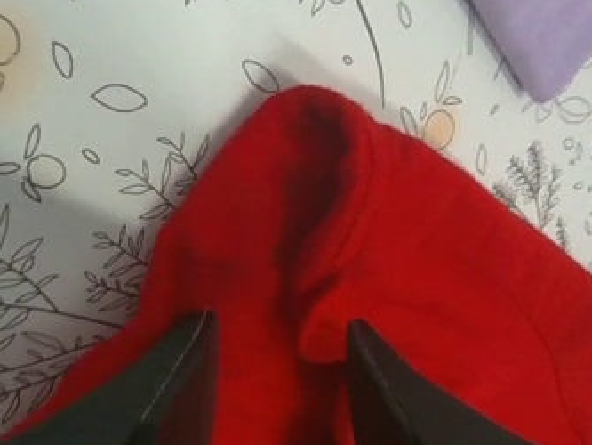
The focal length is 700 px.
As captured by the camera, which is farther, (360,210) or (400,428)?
(360,210)

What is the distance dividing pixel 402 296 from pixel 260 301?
1.84 inches

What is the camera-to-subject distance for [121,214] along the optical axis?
0.445 feet

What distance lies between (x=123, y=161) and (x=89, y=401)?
53 mm

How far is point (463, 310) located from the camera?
8.29 inches

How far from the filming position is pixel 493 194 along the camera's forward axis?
19.9 cm

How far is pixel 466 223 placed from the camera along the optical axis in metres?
0.195

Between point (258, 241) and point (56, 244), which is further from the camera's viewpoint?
point (258, 241)

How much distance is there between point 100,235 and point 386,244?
74 mm

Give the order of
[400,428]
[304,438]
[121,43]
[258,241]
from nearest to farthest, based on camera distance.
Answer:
[400,428] < [121,43] < [258,241] < [304,438]

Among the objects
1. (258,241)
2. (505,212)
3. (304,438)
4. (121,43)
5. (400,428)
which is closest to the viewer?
(400,428)

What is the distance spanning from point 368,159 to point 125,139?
0.172ft

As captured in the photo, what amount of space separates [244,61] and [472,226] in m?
0.088

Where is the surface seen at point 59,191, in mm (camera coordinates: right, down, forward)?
(-43, -6, 126)

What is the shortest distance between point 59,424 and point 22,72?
6.0 cm

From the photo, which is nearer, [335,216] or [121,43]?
[121,43]

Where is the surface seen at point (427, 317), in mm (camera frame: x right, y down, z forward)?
(38, 27, 199)

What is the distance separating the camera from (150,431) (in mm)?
84

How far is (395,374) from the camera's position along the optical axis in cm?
10.7

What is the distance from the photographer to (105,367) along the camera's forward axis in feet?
0.442

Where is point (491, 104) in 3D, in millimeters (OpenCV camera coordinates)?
(56, -33, 200)

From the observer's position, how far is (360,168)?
152 millimetres

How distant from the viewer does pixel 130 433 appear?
83 millimetres
